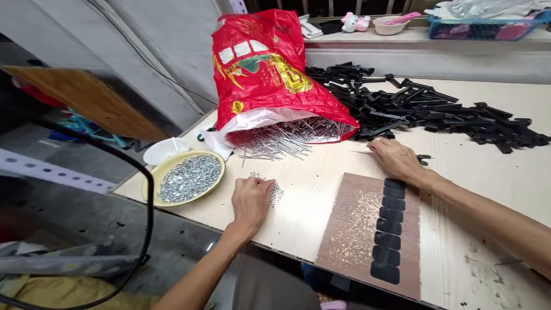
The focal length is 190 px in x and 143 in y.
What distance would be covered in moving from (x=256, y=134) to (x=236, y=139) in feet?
0.209

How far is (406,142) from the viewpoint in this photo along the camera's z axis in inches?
17.60

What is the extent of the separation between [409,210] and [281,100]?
1.399ft

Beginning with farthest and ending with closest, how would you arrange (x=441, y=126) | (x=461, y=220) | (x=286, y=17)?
(x=286, y=17), (x=441, y=126), (x=461, y=220)

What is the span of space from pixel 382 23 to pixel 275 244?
872 millimetres

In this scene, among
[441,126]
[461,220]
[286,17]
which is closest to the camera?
[461,220]

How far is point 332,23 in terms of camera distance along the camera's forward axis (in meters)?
0.624

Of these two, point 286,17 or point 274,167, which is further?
point 286,17

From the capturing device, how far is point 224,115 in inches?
20.24

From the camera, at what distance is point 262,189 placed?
379mm

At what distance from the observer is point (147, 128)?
1325 mm

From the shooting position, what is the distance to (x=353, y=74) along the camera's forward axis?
0.675 m

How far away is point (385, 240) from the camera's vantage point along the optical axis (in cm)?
31.2

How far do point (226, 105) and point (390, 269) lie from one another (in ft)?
1.901

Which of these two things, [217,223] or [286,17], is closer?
[217,223]

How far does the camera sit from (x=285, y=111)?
1.452 feet

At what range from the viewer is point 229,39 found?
560 mm

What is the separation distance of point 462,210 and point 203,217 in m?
0.468

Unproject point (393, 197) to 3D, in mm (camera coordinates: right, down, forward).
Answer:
(229, 111, 352)

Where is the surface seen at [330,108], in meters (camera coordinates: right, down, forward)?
(0.131, -0.150, 0.434)

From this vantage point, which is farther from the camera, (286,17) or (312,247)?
(286,17)

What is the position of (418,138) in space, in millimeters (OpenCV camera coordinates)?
(373, -58, 449)

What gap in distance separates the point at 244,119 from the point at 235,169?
16.9 centimetres
